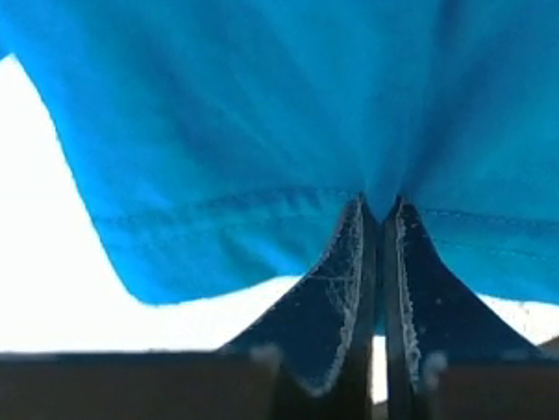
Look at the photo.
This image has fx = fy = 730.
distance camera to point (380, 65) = 5.3 inches
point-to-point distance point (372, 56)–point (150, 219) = 2.4 inches
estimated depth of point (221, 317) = 7.2 inches
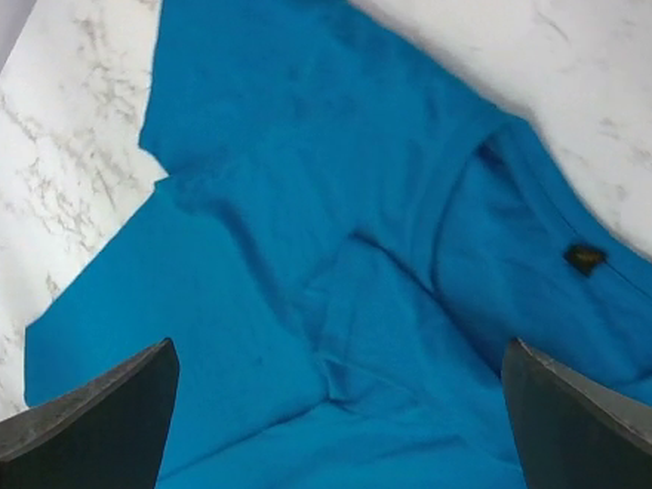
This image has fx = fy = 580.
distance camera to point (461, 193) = 12.9 inches
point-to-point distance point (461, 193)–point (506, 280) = 2.2 inches
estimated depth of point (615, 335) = 11.2 inches
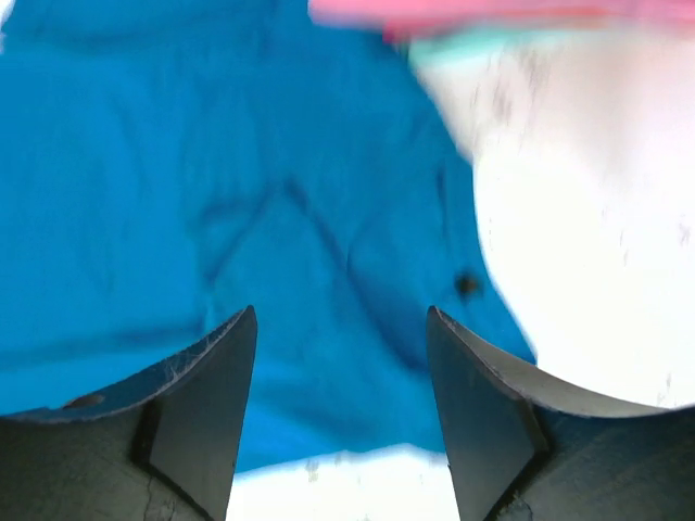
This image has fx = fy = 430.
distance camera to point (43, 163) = 11.3 inches
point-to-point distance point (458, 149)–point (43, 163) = 11.1 inches
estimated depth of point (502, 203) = 11.2 inches
